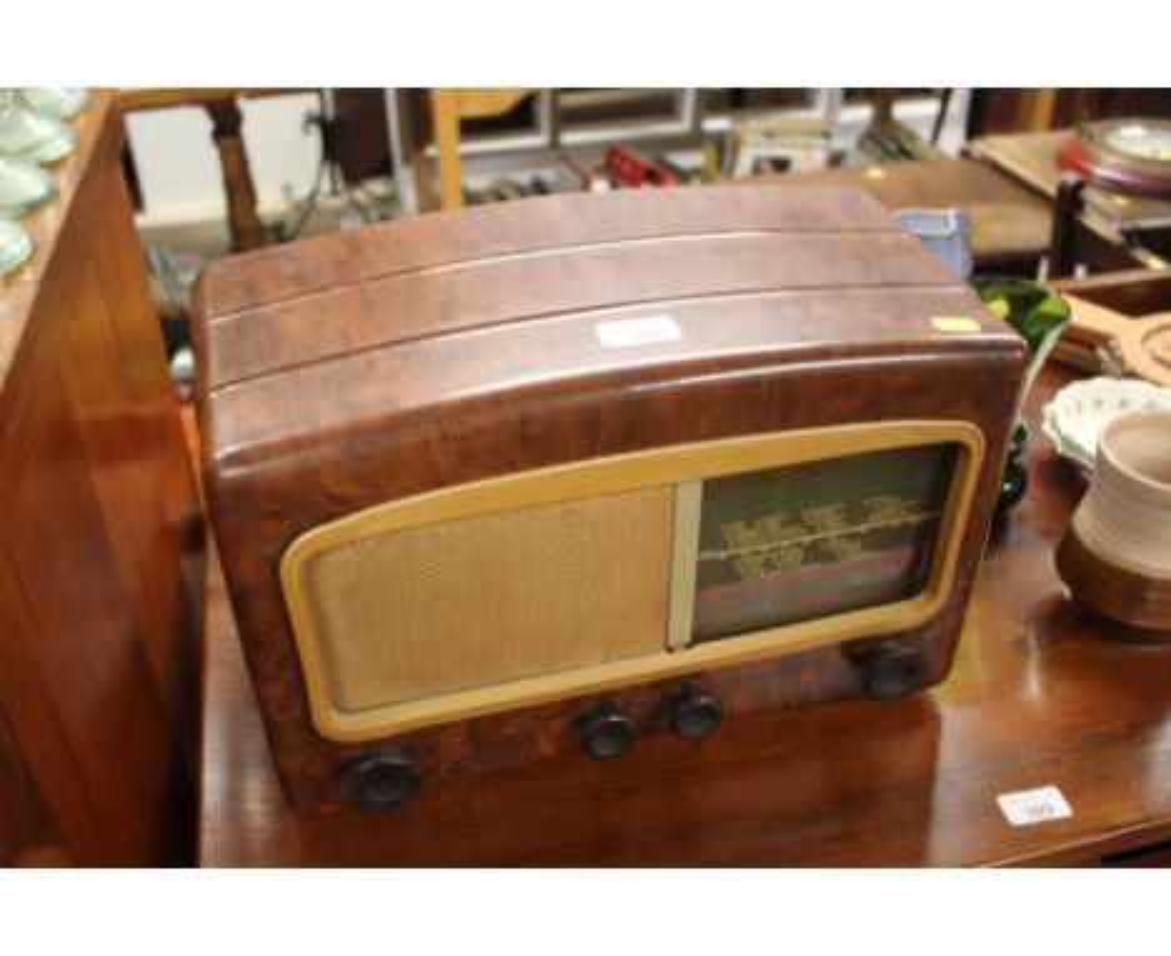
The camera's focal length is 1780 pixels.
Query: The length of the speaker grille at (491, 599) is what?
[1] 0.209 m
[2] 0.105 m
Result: 1
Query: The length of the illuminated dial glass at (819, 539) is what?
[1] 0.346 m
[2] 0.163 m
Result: 2
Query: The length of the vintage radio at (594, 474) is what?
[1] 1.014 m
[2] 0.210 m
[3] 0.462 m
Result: 3
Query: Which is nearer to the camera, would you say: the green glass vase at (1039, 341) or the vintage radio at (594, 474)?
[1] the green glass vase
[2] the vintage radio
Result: 2
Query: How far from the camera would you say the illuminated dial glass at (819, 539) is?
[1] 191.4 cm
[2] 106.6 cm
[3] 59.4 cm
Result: 2
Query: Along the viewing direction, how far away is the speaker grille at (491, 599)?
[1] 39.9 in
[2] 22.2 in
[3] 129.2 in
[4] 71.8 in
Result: 1
